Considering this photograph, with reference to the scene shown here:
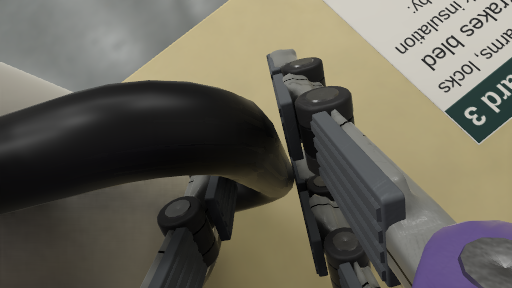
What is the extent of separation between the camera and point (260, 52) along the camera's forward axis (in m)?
0.335

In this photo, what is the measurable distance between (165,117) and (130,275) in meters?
0.097

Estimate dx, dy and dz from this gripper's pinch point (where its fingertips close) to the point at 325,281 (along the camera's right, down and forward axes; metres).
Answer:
(0.057, 0.117, 0.124)

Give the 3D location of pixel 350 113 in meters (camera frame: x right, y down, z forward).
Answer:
(0.024, -0.008, 0.081)

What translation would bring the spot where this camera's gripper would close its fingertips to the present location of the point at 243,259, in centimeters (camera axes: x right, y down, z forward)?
(-1.4, 10.3, 13.8)

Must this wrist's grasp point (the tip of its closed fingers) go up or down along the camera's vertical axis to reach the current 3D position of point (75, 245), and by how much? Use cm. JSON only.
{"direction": "down", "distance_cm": 3.2}

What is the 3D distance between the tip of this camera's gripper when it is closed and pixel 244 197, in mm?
56

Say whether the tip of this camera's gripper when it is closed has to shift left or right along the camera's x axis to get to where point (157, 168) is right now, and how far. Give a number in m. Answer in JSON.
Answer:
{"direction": "left", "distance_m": 0.024}

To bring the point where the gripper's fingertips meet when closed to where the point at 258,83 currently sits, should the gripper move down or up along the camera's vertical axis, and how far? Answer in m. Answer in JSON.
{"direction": "up", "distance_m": 0.065}

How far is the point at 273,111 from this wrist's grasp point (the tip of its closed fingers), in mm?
174

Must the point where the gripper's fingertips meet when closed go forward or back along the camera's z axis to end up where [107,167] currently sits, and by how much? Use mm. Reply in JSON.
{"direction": "back", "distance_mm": 81}

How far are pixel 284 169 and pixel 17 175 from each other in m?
0.086

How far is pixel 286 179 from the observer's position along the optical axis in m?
0.141

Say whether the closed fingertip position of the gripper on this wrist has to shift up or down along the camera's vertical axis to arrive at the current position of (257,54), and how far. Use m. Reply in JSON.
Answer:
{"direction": "up", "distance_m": 0.097}

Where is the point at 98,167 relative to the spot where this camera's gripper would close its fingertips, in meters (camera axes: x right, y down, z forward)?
(-0.035, 0.003, -0.081)

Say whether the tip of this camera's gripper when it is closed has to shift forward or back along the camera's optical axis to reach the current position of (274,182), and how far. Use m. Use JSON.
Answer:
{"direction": "back", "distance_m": 0.024}

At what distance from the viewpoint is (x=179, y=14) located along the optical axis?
1.293 meters

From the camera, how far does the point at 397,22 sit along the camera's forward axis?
31.9cm

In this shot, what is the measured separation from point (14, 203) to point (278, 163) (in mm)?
73

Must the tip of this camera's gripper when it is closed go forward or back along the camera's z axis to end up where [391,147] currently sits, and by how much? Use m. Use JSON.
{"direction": "forward", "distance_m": 0.143}
